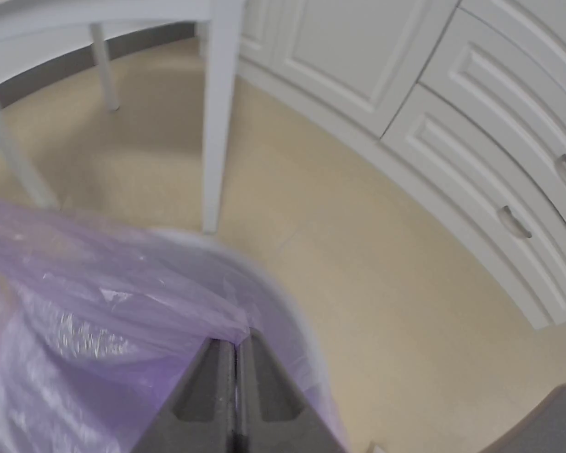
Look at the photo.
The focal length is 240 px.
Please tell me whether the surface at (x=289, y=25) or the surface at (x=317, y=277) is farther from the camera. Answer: surface at (x=289, y=25)
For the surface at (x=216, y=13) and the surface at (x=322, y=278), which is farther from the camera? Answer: surface at (x=322, y=278)
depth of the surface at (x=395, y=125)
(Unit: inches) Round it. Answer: 22
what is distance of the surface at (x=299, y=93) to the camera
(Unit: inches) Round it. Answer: 27
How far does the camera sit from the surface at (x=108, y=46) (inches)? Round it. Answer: 24
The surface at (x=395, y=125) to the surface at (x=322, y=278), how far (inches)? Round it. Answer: 16
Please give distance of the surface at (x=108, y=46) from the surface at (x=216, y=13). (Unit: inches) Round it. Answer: 38
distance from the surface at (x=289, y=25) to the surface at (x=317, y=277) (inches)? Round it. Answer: 25
